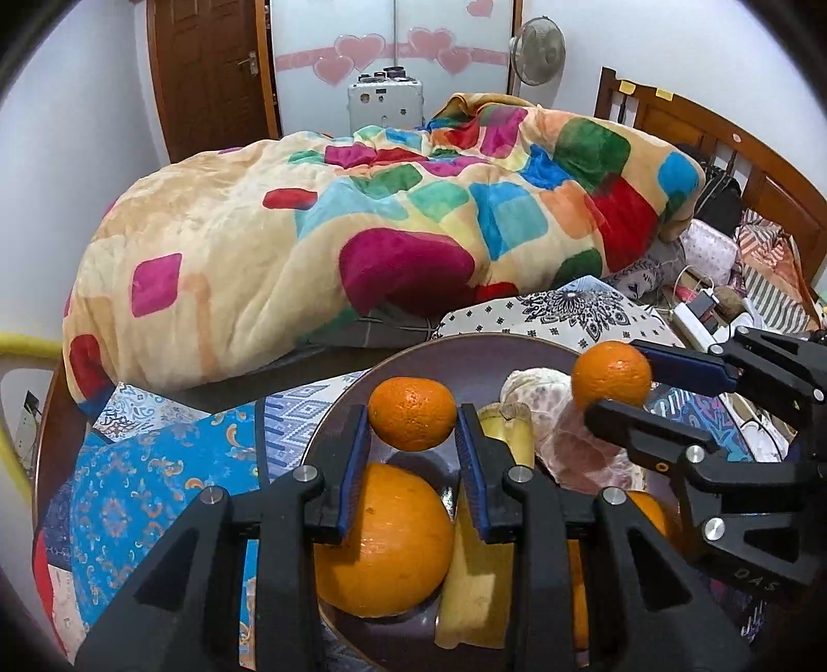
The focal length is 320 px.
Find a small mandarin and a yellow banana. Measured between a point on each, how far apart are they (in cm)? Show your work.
Small mandarin: pixel (412, 414), depth ~ 10.6 cm
Yellow banana: pixel (486, 564), depth ~ 8.9 cm
Gap across the image ~ 6.0 cm
Depth gap = 10.6 - 8.9 = 1.7 cm
Straight-line distance = sqrt(gap across the image**2 + depth gap**2) = sqrt(6.0**2 + 1.7**2) = 6.2 cm
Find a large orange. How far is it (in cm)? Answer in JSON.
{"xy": [385, 538], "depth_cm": 8.7}
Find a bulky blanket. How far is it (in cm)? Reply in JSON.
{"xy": [362, 223], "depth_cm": 32.2}
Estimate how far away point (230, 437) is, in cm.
16.5
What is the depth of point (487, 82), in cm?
149.7
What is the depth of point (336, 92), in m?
1.362
